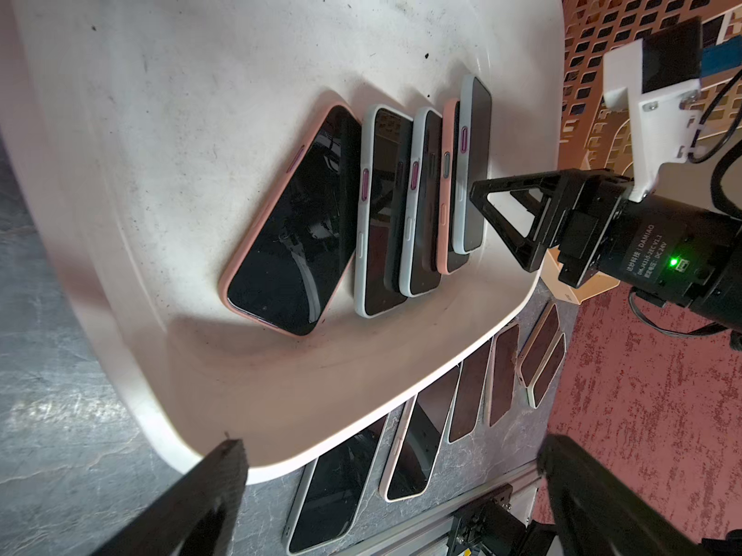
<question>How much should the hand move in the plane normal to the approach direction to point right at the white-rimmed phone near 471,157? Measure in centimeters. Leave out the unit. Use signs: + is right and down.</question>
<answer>6.6, -5.1</answer>
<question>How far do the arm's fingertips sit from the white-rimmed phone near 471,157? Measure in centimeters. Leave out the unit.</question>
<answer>23.9</answer>
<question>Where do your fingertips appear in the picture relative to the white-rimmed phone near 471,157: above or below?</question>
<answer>below</answer>
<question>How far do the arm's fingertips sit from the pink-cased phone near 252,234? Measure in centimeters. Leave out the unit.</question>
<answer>15.0</answer>
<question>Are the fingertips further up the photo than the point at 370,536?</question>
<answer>yes</answer>
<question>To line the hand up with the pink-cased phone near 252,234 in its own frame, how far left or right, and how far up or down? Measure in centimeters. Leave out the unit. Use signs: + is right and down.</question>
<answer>-8.8, -2.3</answer>
